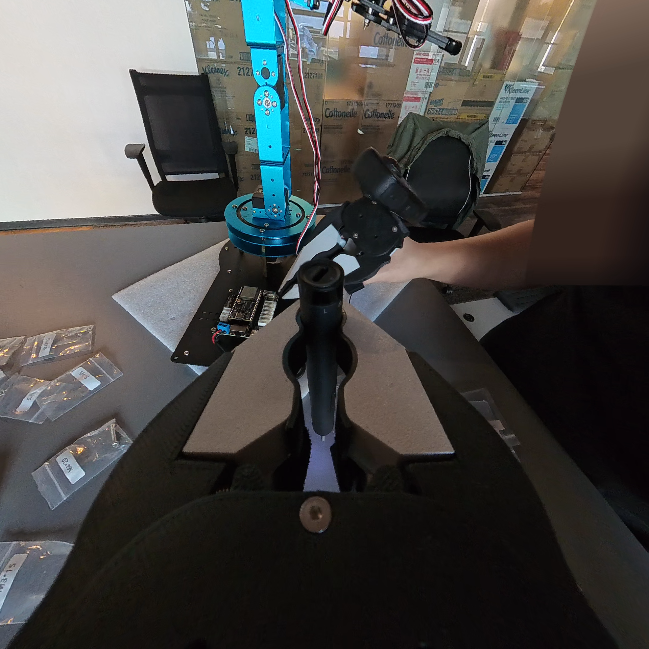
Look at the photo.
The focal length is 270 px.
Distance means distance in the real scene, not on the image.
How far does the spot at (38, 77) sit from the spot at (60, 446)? approx 249 centimeters
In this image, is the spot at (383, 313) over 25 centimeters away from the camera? Yes
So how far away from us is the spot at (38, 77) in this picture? Approximately 158 centimeters.
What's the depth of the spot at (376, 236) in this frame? Depth: 30 centimeters.
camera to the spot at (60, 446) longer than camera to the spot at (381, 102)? No
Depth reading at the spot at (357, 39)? Approximately 192 centimeters.
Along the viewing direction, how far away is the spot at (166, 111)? Depth: 175 centimeters.
